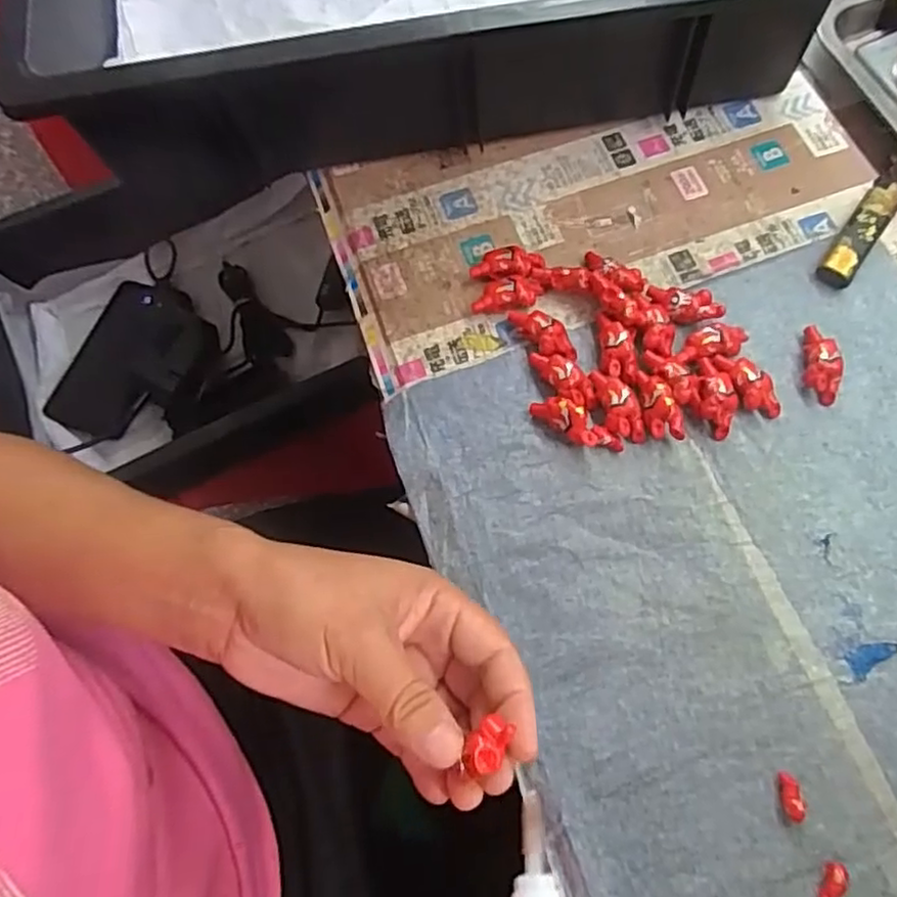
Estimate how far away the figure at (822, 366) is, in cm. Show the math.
Edges: (818, 327), (818, 404)
True size ≈ 4.1 cm
Apparent size = 404 - 327 = 77 px
Focal length ≈ 690 px
Distance = focal length × true size / apparent size = 690 × 4.1 / 77 = 36.7 cm
